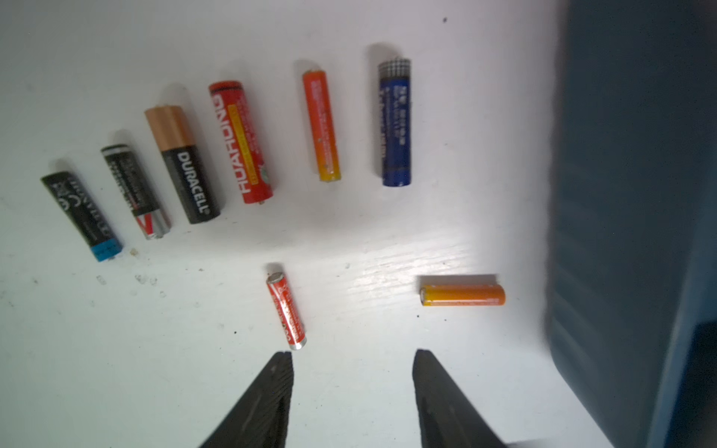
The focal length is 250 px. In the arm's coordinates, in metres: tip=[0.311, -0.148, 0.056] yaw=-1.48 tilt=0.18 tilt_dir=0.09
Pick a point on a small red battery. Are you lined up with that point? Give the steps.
Small red battery: at (286, 310)
Spot straight below the gripper: (355, 291)
Error right in the picture ≈ -0.037 m
Error up in the picture ≈ -0.006 m
Picture right, in the arm's axes = (cos(yaw), sin(yaw)) = (cos(-1.48), sin(-1.48)) = (0.091, -0.996)
Picture up, in the arm's axes = (-sin(yaw), cos(yaw)) = (0.996, 0.091)
Move = error right · picture right + error up · picture up = -0.037 · (0.091, -0.996) + (-0.006) · (0.996, 0.091) = (-0.009, 0.036) m
New position = tip + move = (0.311, -0.148) + (-0.009, 0.036) = (0.302, -0.112) m
Distance to move = √((-0.009)² + 0.036²) = 0.037 m
Lined up (within 0.02 m)? 0.037 ≥ 0.02, so no
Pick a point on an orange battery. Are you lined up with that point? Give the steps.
Orange battery: at (461, 295)
Spot straight below the gripper: (355, 291)
Error right in the picture ≈ 0.056 m
Error up in the picture ≈ 0.003 m
Picture right, in the arm's axes = (cos(yaw), sin(yaw)) = (cos(-1.48), sin(-1.48)) = (0.091, -0.996)
Picture up, in the arm's axes = (-sin(yaw), cos(yaw)) = (0.996, 0.091)
Move = error right · picture right + error up · picture up = 0.056 · (0.091, -0.996) + 0.003 · (0.996, 0.091) = (0.008, -0.056) m
New position = tip + move = (0.311, -0.148) + (0.008, -0.056) = (0.319, -0.204) m
Distance to move = √(0.008² + (-0.056)²) = 0.057 m
Lined up (within 0.02 m)? 0.057 ≥ 0.02, so no
